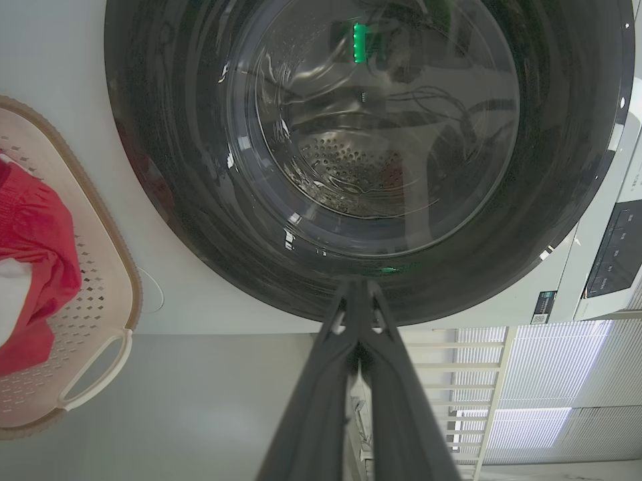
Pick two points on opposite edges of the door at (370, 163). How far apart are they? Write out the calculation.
Real size ≈ 48.3 cm
Endpoints: (130, 163), (610, 163)
Apparent size = 610 - 130 = 480 px
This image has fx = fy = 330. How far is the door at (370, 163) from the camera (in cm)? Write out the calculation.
Distance = focal length × real size / apparent size = 330 × 48.3 / 480 = 33.2 cm
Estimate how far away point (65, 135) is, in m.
0.354
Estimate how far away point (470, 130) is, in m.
0.359
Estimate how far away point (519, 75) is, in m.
0.307
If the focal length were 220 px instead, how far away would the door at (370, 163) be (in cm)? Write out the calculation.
Distance = focal length × real size / apparent size = 220 × 48.3 / 480 = 22.1 cm
